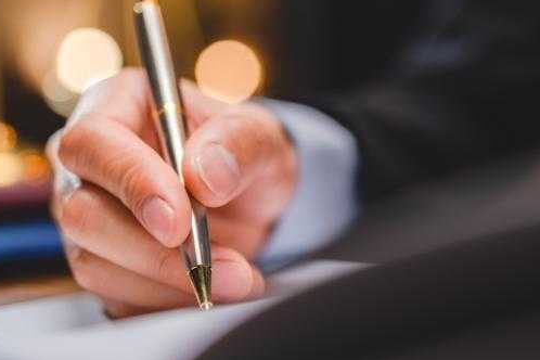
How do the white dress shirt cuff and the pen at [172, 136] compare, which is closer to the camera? pen
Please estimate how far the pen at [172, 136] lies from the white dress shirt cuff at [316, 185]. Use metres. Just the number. 0.141
